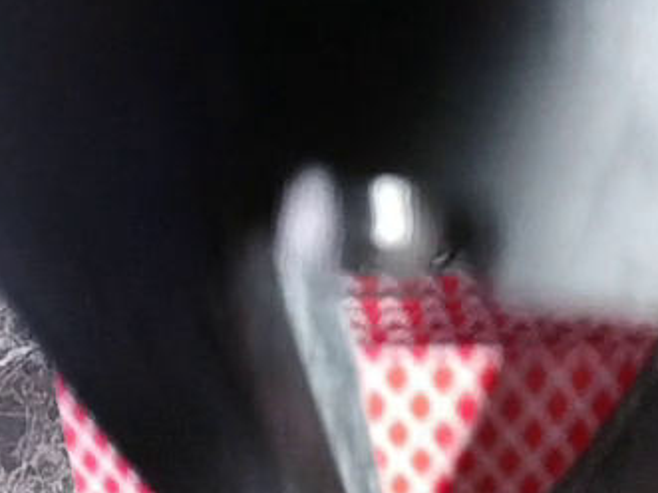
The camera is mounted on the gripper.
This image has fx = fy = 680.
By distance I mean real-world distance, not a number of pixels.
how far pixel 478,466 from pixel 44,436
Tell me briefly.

Approximately 10.3 in.

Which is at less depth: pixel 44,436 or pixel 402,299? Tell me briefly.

That's pixel 402,299.

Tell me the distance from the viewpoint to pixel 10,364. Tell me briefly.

The depth is 10.5 in.

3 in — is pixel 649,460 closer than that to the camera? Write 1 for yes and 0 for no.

1

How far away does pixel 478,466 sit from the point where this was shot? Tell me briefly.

I'd say 2.2 in.

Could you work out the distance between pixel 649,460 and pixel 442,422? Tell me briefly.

Just about 0.7 in.

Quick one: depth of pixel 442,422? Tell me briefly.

It's roughly 2.2 in from the lens.

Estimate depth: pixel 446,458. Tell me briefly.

Roughly 2.2 in.

